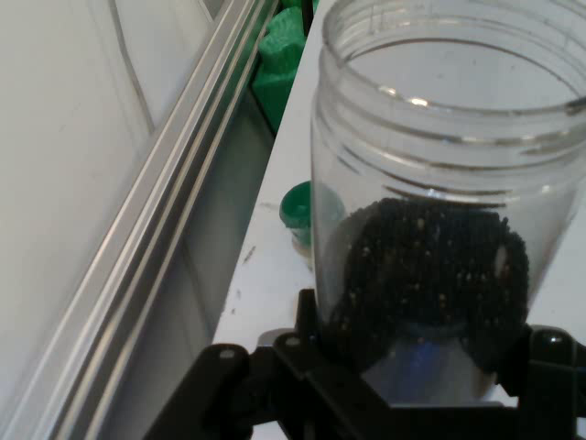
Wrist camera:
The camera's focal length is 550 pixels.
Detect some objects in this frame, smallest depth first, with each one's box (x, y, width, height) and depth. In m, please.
- green plastic object: [279, 182, 32, 66]; 0.322 m
- green plastic object: [253, 0, 53, 132]; 0.802 m

